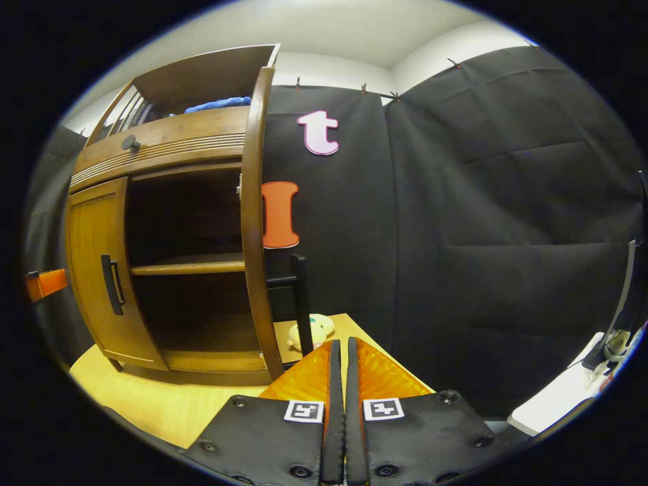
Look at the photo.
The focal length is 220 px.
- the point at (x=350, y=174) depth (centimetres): 104.2
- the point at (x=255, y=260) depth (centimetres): 13.1
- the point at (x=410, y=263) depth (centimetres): 100.5
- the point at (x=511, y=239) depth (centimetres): 51.5
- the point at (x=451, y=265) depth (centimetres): 76.8
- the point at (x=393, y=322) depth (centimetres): 111.5
